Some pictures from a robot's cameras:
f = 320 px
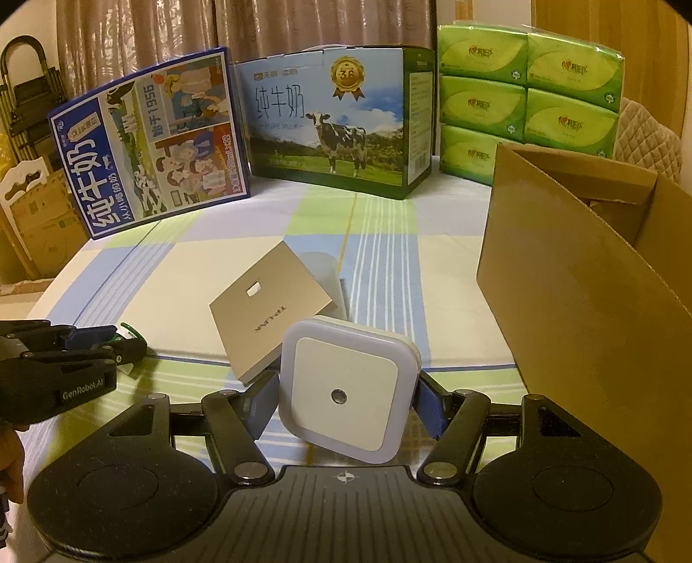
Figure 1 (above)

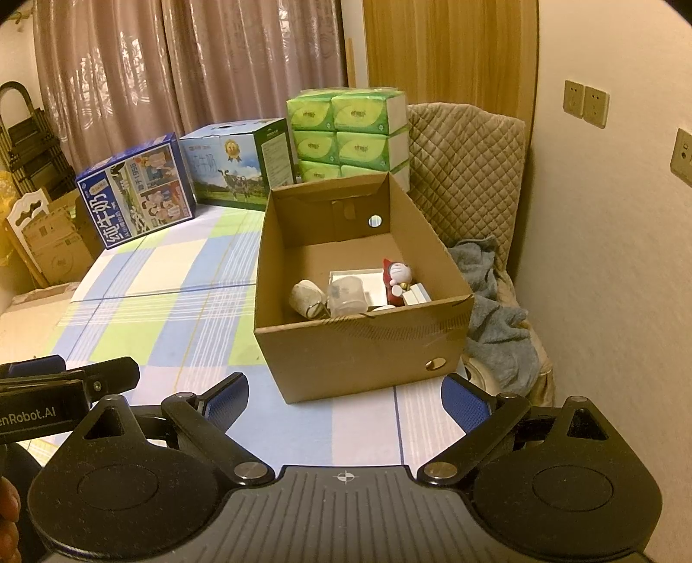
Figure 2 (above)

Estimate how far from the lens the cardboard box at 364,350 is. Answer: Around 0.314 m.
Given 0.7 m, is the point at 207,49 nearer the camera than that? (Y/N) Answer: N.
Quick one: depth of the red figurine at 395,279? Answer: Around 0.456 m.
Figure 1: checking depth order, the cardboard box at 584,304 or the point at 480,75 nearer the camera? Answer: The cardboard box at 584,304.
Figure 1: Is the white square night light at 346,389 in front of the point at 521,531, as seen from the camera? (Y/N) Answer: N.
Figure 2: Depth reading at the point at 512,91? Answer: Around 0.687 m.
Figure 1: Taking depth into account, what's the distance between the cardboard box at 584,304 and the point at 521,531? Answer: Around 0.126 m.
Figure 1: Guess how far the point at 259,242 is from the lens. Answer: Around 0.343 m.
